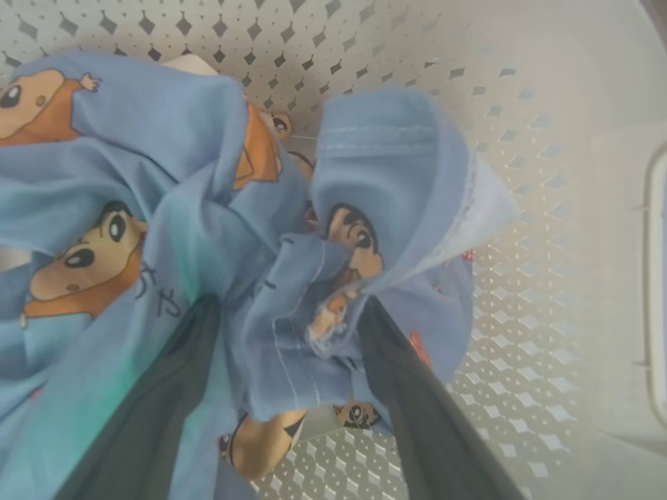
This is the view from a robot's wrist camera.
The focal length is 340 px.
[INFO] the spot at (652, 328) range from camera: 138mm
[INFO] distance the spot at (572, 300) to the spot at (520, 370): 49mm
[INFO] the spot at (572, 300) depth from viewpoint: 161mm
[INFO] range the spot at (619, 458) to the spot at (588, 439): 13mm
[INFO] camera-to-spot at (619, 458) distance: 149mm
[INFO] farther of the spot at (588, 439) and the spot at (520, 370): the spot at (520, 370)
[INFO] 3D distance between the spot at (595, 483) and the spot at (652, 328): 72mm
